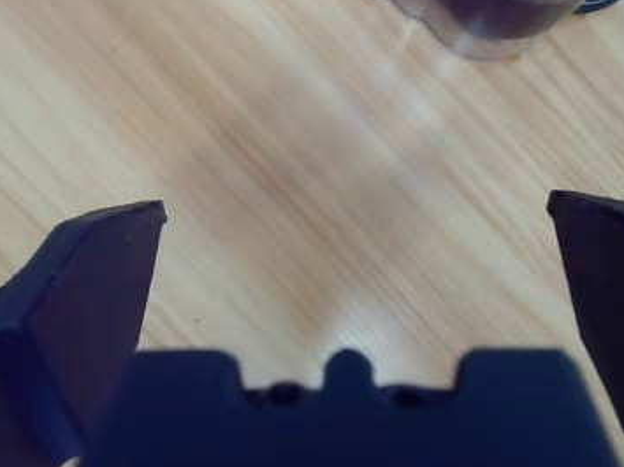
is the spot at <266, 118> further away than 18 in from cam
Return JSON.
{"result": false}
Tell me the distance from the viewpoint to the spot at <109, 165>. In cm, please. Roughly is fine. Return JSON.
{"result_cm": 24}
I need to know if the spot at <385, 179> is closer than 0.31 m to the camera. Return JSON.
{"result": true}
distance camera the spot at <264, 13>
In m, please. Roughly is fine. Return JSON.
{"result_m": 0.24}
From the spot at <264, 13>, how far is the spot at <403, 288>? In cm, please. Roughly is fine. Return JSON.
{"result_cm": 14}
